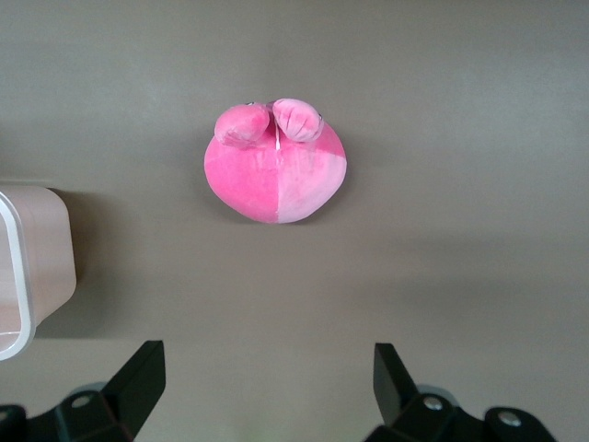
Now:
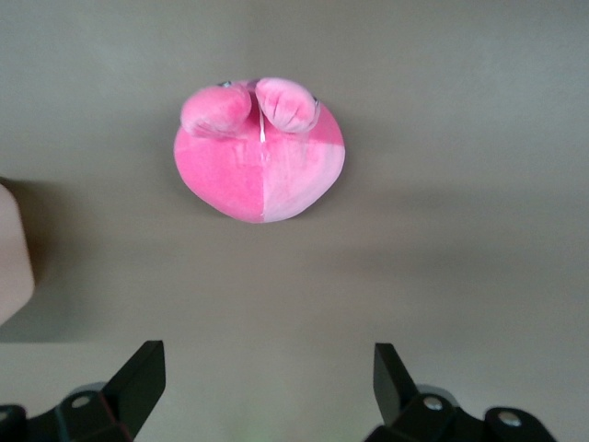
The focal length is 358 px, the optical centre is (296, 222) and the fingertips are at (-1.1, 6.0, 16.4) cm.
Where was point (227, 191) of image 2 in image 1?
[248, 191]
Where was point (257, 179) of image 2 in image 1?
[273, 180]
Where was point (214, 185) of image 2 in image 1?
[237, 187]
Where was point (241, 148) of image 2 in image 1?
[261, 155]
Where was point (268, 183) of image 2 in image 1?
[282, 183]
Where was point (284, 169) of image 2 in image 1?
[295, 172]
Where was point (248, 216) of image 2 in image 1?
[265, 215]
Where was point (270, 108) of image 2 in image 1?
[284, 121]
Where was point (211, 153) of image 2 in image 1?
[236, 160]
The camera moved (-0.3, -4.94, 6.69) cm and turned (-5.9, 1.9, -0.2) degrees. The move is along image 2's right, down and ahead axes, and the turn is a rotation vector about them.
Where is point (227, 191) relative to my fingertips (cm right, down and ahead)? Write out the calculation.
Same point in image 1: (248, 191)
Lens distortion: small
With the camera's turn undone = (248, 191) rotated by (5.9, -1.9, 0.2) degrees = (235, 153)
Parallax in y = 153 - 191 = -38 px
Pixels from centre = 153 - 222 = -69 px
Depth = (focal length × move down - pixels from centre × move ahead) / parallax = (358 × (-4.94) - (-69) × 6.69) / (-38) = (-1768.52 - (-461.61)) / (-38) = -1306.91 / (-38) = 34.4 cm
Right of the camera = (x - centre x) × depth / focal length = (227 - 296) × 34.4 / 358 = -6.6 cm
Down from the camera = (y - centre y) × depth / focal length = (191 - 222) × 34.4 / 358 = -3.0 cm
From the fingertips = (right, down, depth) - fingertips = (-6.6, -3.0, 34.4) - (-1.1, 6.0, 16.4) = (-5.5, -9.0, 18.0) cm
Would the fingertips close on that exact spot? no
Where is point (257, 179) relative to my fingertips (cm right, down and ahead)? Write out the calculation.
Same point in image 1: (273, 180)
Lens distortion: small
With the camera's turn undone = (273, 180) rotated by (5.9, -1.9, 0.2) degrees = (261, 142)
Parallax in y = 142 - 179 = -37 px
Pixels from centre = 142 - 222 = -80 px
Depth = (focal length × move down - pixels from centre × move ahead) / parallax = (358 × (-4.94) - (-80) × 6.69) / (-37) = (-1768.52 - (-535.2)) / (-37) = -1233.32 / (-37) = 33.3 cm
Right of the camera = (x - centre x) × depth / focal length = (257 - 296) × 33.3 / 358 = -3.6 cm
Down from the camera = (y - centre y) × depth / focal length = (179 - 222) × 33.3 / 358 = -4.0 cm
From the fingertips = (right, down, depth) - fingertips = (-3.6, -4.0, 33.3) - (-1.1, 6.0, 16.4) = (-2.5, -10.0, 16.9) cm
Would the fingertips close on that exact spot? no
